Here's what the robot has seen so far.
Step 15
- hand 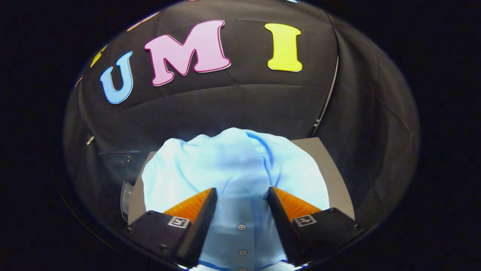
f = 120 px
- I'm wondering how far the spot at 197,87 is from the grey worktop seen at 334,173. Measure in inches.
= 21.5
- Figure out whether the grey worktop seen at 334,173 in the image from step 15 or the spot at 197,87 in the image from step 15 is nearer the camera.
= grey worktop seen at 334,173 in the image from step 15
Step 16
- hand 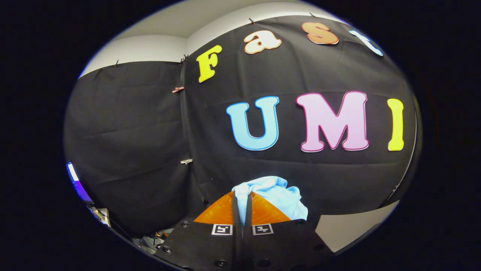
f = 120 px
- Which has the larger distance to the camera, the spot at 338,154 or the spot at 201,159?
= spot at 201,159
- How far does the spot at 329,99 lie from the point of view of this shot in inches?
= 17.0
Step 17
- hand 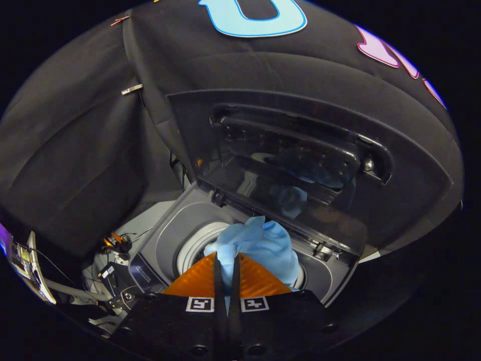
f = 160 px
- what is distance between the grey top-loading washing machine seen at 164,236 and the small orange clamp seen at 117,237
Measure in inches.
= 42.5
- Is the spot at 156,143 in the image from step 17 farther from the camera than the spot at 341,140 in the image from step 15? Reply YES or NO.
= YES.
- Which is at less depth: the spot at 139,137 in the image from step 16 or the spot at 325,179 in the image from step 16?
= spot at 325,179 in the image from step 16
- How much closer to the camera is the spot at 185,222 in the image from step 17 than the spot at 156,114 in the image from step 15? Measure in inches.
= 6.9
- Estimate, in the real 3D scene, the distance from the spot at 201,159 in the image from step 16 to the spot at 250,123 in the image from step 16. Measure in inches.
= 23.6
